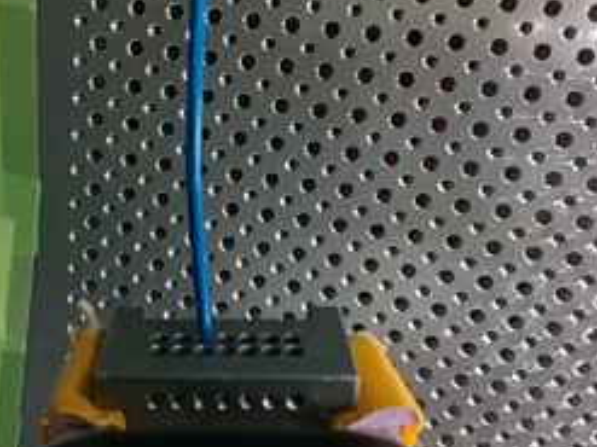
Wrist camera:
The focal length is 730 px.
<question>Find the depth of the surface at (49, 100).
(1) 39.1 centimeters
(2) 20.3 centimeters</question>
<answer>1</answer>
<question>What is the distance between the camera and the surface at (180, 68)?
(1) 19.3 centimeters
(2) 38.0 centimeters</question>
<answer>2</answer>
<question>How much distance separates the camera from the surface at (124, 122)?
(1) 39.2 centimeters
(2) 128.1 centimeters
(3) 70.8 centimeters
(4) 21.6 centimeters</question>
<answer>1</answer>
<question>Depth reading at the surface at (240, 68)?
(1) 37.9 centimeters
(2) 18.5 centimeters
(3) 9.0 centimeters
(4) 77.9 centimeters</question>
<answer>1</answer>
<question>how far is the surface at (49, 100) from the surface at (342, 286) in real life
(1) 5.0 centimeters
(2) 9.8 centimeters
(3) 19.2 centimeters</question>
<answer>3</answer>
